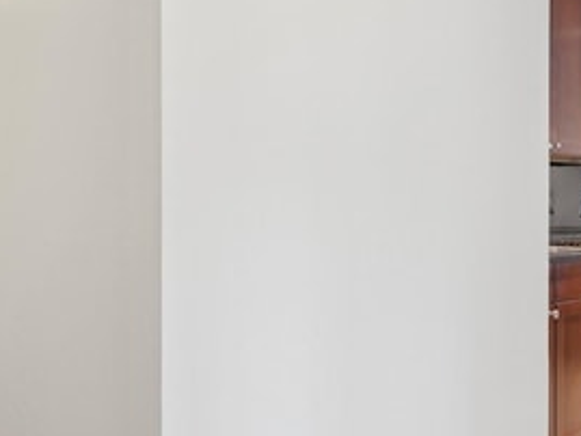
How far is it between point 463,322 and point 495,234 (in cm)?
31

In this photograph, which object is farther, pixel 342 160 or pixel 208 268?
pixel 342 160

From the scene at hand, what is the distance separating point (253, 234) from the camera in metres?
1.60

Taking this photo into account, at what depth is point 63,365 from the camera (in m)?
1.86

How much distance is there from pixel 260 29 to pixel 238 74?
128 mm

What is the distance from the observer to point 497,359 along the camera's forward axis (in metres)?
2.27

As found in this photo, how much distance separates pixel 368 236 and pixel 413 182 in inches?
9.4

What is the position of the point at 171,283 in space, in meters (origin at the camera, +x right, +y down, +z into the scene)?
(-0.25, 0.14, 1.45)

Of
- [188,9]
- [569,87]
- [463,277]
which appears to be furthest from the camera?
[569,87]

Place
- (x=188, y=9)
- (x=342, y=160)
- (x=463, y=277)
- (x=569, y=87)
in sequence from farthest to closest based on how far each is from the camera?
(x=569, y=87) → (x=463, y=277) → (x=342, y=160) → (x=188, y=9)

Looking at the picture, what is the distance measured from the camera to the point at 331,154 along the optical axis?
1.77 m

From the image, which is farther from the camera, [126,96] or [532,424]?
[532,424]

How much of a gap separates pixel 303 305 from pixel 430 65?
0.81 meters

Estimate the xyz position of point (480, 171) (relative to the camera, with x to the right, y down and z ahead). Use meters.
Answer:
(0.57, -0.14, 2.21)

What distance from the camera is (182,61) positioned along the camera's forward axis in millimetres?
1464

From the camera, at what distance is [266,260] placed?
1.63 meters

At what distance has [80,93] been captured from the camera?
1755mm

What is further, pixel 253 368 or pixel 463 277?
pixel 463 277

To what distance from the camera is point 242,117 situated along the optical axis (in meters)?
1.58

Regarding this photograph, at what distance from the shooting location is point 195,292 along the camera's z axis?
1.49 m

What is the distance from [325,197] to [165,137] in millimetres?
478

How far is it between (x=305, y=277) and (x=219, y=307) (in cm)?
26

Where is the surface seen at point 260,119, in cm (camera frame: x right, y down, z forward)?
(-7, -22, 162)
